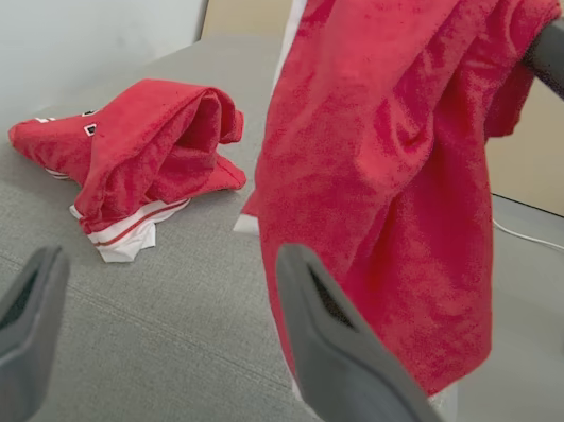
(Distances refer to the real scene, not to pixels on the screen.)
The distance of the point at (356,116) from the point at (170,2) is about 133.1cm.
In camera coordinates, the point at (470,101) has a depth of 24.0cm.
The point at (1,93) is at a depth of 83.6cm.
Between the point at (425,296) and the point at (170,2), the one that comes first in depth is the point at (425,296).
